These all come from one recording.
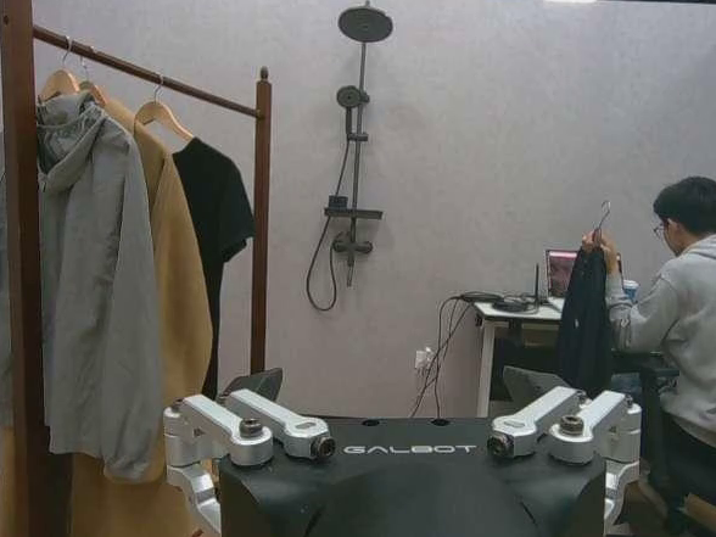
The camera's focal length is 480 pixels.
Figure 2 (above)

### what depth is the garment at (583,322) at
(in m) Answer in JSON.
{"result_m": 1.5}

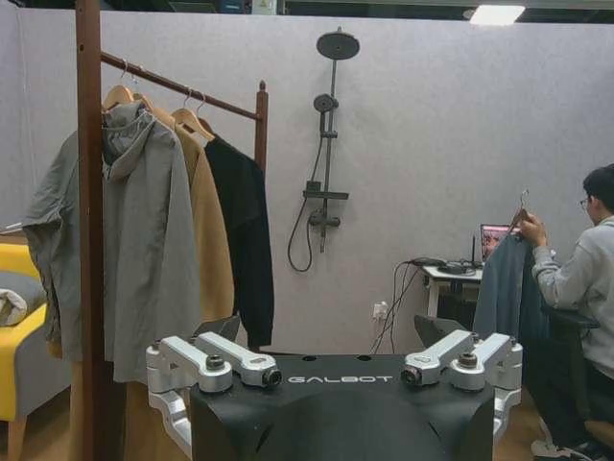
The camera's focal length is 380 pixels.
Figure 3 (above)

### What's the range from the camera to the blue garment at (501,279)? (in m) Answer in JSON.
{"result_m": 1.5}

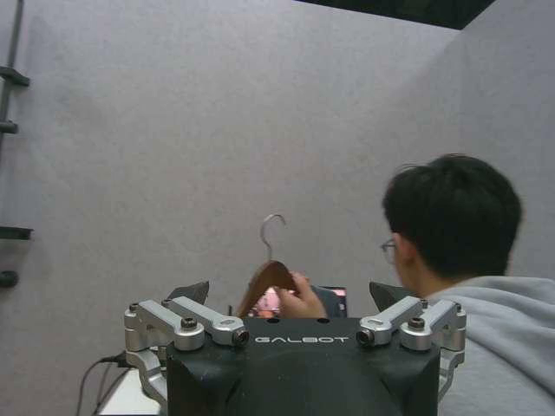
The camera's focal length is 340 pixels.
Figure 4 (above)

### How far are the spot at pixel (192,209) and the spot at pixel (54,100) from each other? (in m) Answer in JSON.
{"result_m": 0.6}

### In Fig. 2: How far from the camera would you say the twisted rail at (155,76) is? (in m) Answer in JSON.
{"result_m": 1.1}

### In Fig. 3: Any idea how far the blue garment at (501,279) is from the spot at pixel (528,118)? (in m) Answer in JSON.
{"result_m": 1.2}

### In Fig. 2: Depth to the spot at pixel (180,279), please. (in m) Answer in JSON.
{"result_m": 0.9}

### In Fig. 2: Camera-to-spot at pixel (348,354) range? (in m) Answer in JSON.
{"result_m": 2.4}

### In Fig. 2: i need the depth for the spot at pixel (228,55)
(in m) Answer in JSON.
{"result_m": 2.3}

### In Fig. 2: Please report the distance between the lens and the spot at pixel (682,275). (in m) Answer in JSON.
{"result_m": 1.3}

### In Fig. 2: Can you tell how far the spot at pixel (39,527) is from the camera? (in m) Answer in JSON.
{"result_m": 1.0}

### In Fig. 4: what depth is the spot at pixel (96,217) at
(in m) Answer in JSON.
{"result_m": 1.2}

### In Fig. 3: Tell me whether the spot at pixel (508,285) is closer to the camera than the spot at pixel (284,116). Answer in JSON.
{"result": true}

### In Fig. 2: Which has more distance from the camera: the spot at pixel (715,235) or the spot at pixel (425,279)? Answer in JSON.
{"result": "spot at pixel (425,279)"}

